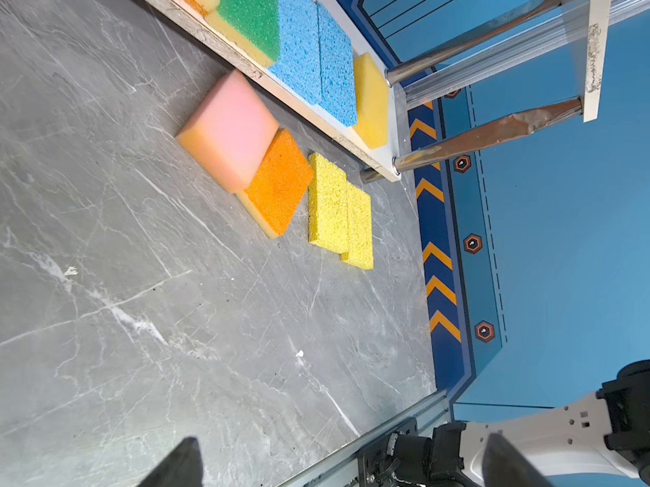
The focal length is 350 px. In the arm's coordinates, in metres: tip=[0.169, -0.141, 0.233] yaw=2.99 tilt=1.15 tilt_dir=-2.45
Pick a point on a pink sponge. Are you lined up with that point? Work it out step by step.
Pink sponge: at (228, 133)
Spot straight below the gripper: (30, 409)
Gap right in the picture ≈ 0.095 m
Gap up in the picture ≈ 0.224 m
Picture right, in the arm's axes = (cos(yaw), sin(yaw)) = (cos(2.99), sin(2.99)) = (-0.989, 0.151)
Picture up, in the arm's axes = (-sin(yaw), cos(yaw)) = (-0.151, -0.989)
Move = gap right × picture right + gap up × picture up = 0.095 × (-0.989, 0.151) + 0.224 × (-0.151, -0.989) = (-0.128, -0.207) m
Target = tip + move = (0.169, -0.141) + (-0.128, -0.207) = (0.041, -0.348) m
Length of the move = √((-0.128)² + (-0.207)²) = 0.243 m
Lined up (within 0.02 m)? 0.243 ≥ 0.02, so no
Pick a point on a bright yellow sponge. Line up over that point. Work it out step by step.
Bright yellow sponge: at (331, 187)
Spot straight below the gripper: (30, 409)
Gap right in the picture ≈ 0.288 m
Gap up in the picture ≈ 0.256 m
Picture right, in the arm's axes = (cos(yaw), sin(yaw)) = (cos(2.99), sin(2.99)) = (-0.989, 0.151)
Picture up, in the arm's axes = (-sin(yaw), cos(yaw)) = (-0.151, -0.989)
Move = gap right × picture right + gap up × picture up = 0.288 × (-0.989, 0.151) + 0.256 × (-0.151, -0.989) = (-0.323, -0.210) m
Target = tip + move = (0.169, -0.141) + (-0.323, -0.210) = (-0.154, -0.351) m
Length of the move = √((-0.323)² + (-0.210)²) = 0.385 m
Lined up already (within 0.02 m)? 0.385 ≥ 0.02, so no
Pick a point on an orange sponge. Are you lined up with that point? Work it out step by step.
Orange sponge: at (272, 196)
Spot straight below the gripper: (30, 409)
Gap right in the picture ≈ 0.167 m
Gap up in the picture ≈ 0.194 m
Picture right, in the arm's axes = (cos(yaw), sin(yaw)) = (cos(2.99), sin(2.99)) = (-0.989, 0.151)
Picture up, in the arm's axes = (-sin(yaw), cos(yaw)) = (-0.151, -0.989)
Move = gap right × picture right + gap up × picture up = 0.167 × (-0.989, 0.151) + 0.194 × (-0.151, -0.989) = (-0.194, -0.167) m
Target = tip + move = (0.169, -0.141) + (-0.194, -0.167) = (-0.025, -0.308) m
Length of the move = √((-0.194)² + (-0.167)²) = 0.256 m
Lined up (within 0.02 m)? 0.256 ≥ 0.02, so no
